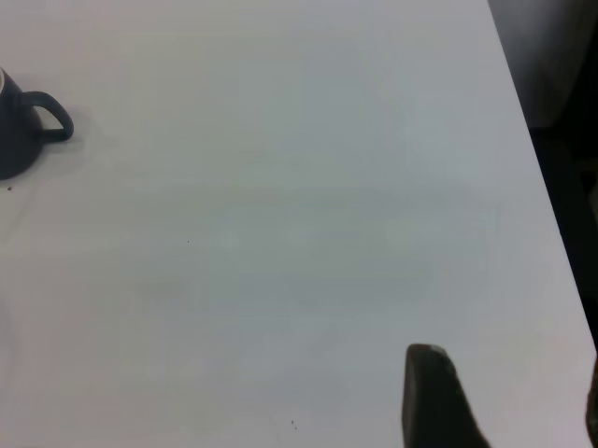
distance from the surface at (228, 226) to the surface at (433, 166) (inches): 8.2
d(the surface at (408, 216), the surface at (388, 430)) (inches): 7.6
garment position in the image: garment not visible
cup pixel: (23, 130)
